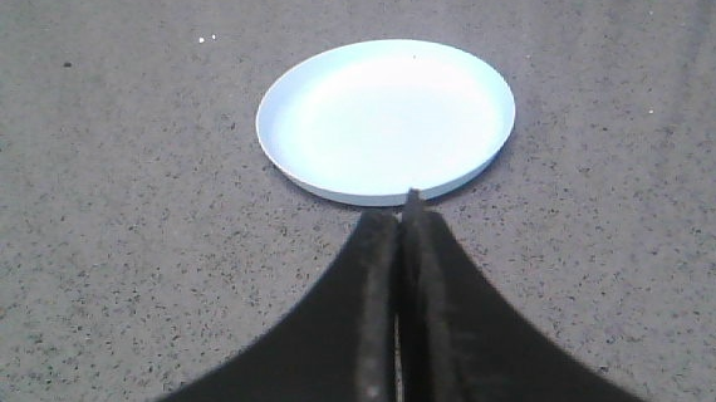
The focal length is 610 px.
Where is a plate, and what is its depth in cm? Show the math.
Location: (372, 121)
Opposite edges: (256, 123), (513, 123)
Size in pixels = 513 - 256 = 257 px
Real size ≈ 18.0 cm
Distance from the camera = focal length * real size / size in pixels = 610 * 18.0 / 257 = 42.7 cm
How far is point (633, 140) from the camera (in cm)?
42.8
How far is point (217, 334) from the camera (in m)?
0.324
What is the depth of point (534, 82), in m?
0.494
